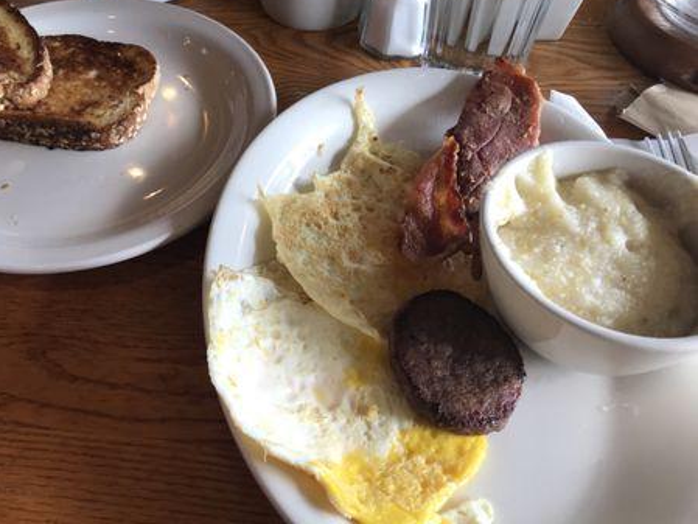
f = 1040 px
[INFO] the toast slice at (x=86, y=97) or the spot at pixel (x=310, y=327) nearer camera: The spot at pixel (x=310, y=327)
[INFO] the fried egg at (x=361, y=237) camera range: 50.4 centimeters
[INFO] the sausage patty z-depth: 44.4 centimeters
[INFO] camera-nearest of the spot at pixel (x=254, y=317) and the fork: The spot at pixel (x=254, y=317)
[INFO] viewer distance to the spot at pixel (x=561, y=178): 47.6 centimeters
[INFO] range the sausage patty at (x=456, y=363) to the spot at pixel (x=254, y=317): 9.1 centimeters
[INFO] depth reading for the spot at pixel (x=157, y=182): 55.3 centimeters
